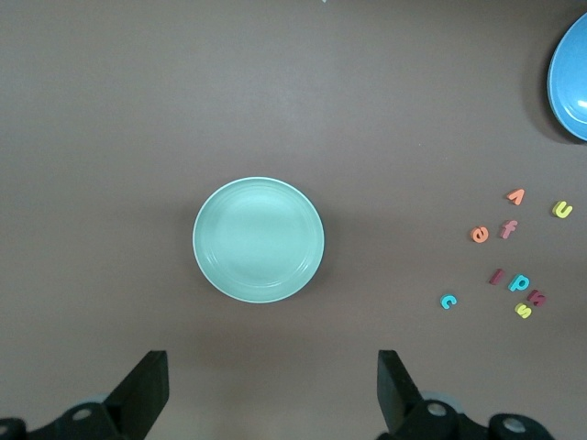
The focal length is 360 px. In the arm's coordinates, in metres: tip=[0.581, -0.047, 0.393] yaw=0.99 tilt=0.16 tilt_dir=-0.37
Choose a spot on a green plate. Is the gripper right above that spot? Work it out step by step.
Green plate: pixel (258, 228)
Spot straight below the gripper: (280, 203)
Error right in the image ≈ -0.037 m
Error up in the image ≈ -0.037 m
Image right, in the arm's axes = (cos(yaw), sin(yaw)) = (cos(0.99), sin(0.99)) = (0.549, 0.836)
Image up, in the arm's axes = (-sin(yaw), cos(yaw)) = (-0.836, 0.549)
Move = error right × image right + error up × image up = -0.037 × (0.549, 0.836) + (-0.037) × (-0.836, 0.549) = (0.011, -0.051) m
Target = tip + move = (0.581, -0.047) + (0.011, -0.051) = (0.592, -0.098) m
Length of the move = √(0.011² + (-0.051)²) = 0.052 m
Lined up (within 0.02 m)? 0.052 ≥ 0.02, so no
